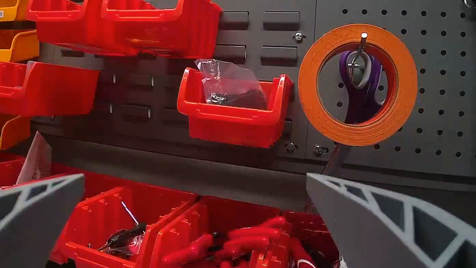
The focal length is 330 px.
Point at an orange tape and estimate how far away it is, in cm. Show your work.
Pixel: (394, 58)
Endpoints: (357, 24), (357, 145)
Span in pixels = 145 - 24 = 121 px
Physical span ≈ 11.6 cm
Depth = focal length * physical span / span in pixels = 330 * 11.6 / 121 = 31.6 cm
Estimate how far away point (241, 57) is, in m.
0.484
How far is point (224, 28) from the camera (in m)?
0.497
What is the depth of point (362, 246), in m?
0.080
